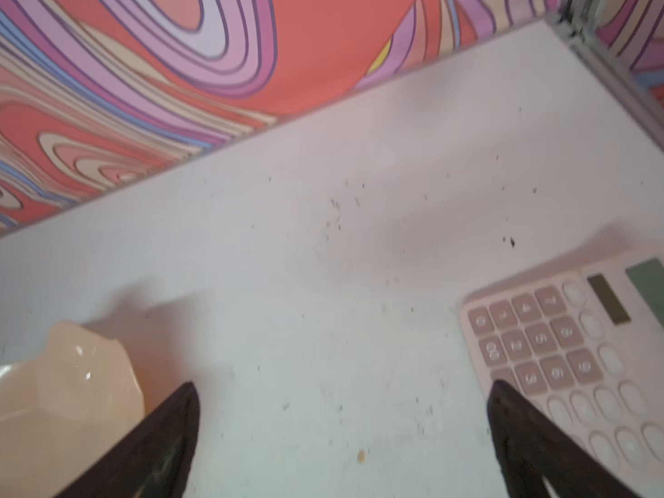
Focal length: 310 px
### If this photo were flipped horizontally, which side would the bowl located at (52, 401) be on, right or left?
Right.

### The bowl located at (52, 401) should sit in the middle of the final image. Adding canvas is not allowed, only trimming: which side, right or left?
Right.

